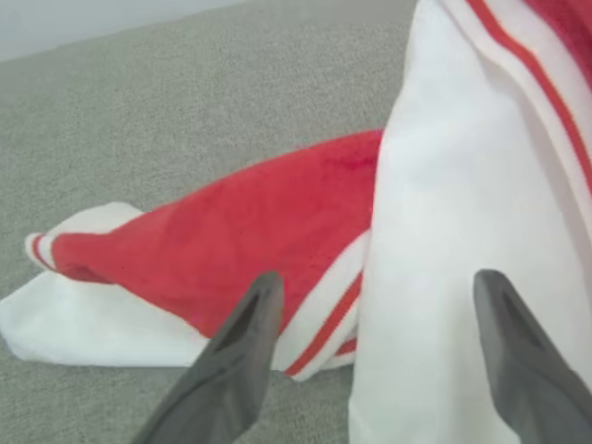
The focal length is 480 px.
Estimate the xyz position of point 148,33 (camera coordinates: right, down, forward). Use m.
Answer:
(-0.094, -0.122, 0.340)

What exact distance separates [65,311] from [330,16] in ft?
0.765

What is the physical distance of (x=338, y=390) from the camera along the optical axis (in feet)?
0.511

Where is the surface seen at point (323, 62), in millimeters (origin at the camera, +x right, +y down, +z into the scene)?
(16, -87, 272)

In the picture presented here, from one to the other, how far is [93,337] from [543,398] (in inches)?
5.80

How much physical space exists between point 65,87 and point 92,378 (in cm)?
20.0

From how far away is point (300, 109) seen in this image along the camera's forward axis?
0.247 meters

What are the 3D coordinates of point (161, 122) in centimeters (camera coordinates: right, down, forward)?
(-6.8, -5.0, 26.4)

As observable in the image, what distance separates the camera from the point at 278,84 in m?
0.266

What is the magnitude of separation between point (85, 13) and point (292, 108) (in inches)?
14.80

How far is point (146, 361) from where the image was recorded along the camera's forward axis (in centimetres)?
16.7

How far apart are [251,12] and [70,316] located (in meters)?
0.240

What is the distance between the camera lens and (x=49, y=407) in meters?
0.174

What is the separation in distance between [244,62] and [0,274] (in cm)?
16.5

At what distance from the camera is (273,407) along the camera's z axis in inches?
6.20

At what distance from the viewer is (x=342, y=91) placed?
0.825ft

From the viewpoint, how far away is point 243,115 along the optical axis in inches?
9.98

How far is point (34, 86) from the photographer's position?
32.3 centimetres
